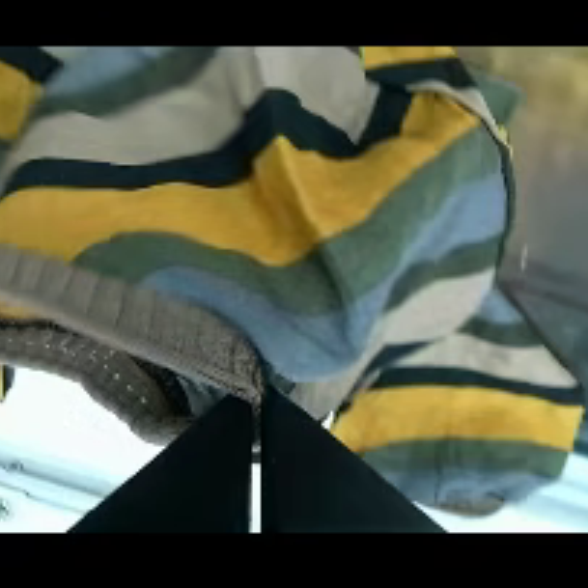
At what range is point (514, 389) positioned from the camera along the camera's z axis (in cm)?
36.4

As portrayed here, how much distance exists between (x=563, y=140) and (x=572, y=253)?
0.055m

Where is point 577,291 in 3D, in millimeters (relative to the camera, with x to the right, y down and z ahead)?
(139, -1, 338)

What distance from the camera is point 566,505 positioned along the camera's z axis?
1.307ft

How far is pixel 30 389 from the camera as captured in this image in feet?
1.327

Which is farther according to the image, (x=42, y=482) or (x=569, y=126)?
(x=42, y=482)

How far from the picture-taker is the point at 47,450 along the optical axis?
16.76 inches

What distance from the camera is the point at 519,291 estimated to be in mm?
341

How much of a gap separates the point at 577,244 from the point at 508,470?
13.2 centimetres

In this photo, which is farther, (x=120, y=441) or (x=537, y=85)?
(x=120, y=441)

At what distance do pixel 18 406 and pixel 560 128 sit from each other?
1.126ft

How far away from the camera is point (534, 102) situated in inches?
11.89

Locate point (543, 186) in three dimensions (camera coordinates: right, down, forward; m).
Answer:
(0.114, -0.049, 0.317)

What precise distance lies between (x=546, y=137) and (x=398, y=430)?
0.171 meters

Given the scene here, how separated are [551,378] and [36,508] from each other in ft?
1.129

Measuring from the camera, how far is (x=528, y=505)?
40.0cm

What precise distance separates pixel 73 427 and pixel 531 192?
0.982 feet

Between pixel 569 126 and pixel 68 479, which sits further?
pixel 68 479

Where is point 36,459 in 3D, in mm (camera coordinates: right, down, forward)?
(-172, 110, 430)

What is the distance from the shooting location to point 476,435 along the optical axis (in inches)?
14.72

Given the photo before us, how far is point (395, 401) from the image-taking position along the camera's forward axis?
0.373 m
